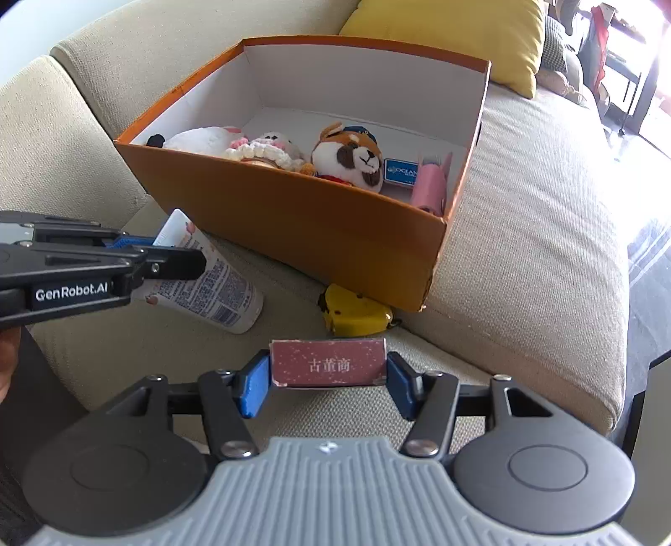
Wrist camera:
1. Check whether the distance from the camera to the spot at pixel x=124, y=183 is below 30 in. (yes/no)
Yes.
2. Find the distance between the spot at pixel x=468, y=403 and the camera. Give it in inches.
It's roughly 3.3 in from the lens.
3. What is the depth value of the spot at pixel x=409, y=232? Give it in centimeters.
Its depth is about 14.6 cm.
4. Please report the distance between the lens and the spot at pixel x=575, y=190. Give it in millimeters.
The depth is 280 mm.
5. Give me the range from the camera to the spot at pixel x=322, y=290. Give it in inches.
Depth: 10.2 in.
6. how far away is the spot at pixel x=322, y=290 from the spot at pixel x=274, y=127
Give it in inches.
Close to 8.8 in.
